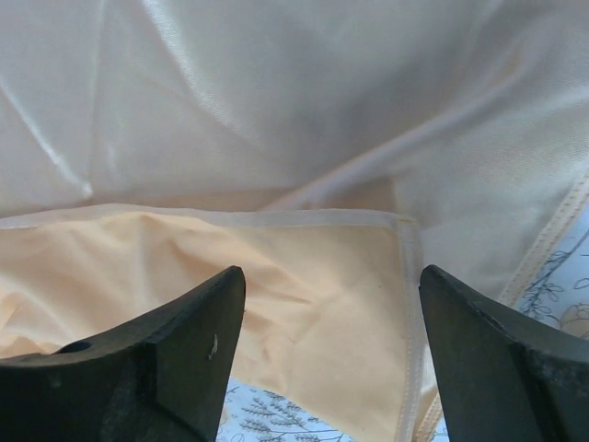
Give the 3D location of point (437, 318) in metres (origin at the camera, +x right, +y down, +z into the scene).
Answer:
(0.046, 0.031, 0.122)

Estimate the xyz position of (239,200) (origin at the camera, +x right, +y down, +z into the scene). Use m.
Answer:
(-0.027, -0.010, 0.205)

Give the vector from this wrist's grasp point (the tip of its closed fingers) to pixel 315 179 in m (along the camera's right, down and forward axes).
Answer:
(-0.004, -0.039, 0.034)

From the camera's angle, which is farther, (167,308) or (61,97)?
(61,97)

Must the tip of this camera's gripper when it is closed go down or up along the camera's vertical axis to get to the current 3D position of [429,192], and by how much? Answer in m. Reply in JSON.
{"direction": "up", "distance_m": 0.032}

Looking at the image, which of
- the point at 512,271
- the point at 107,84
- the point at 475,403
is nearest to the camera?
the point at 475,403

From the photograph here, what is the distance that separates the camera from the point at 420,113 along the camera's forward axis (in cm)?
15.2

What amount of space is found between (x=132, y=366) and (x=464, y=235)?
13.9 centimetres

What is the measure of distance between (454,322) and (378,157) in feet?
0.272

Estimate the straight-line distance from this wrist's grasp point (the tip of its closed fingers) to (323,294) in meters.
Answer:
0.057

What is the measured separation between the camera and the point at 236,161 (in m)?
0.196

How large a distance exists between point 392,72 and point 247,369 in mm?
191

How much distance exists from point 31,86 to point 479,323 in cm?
25.0

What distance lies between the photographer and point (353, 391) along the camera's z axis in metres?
0.214

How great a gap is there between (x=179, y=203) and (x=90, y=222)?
0.065m

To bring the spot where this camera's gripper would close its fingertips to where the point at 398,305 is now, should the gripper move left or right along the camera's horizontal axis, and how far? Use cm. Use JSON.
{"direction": "right", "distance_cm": 3.5}

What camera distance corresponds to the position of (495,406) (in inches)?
3.02

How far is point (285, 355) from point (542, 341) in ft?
0.578

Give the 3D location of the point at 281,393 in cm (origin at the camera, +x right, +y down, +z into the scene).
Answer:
(-0.8, 10.5, 24.3)

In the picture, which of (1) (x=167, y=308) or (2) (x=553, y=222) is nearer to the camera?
(1) (x=167, y=308)

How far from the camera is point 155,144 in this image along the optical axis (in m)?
0.211

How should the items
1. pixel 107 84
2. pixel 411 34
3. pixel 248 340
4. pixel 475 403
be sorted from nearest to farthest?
1. pixel 475 403
2. pixel 411 34
3. pixel 107 84
4. pixel 248 340

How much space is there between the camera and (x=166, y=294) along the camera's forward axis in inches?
9.31

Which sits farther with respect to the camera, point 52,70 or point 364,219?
point 52,70

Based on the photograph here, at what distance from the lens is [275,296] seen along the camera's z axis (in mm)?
214

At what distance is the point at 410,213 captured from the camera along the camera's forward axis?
171 millimetres

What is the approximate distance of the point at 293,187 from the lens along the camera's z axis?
0.189 metres
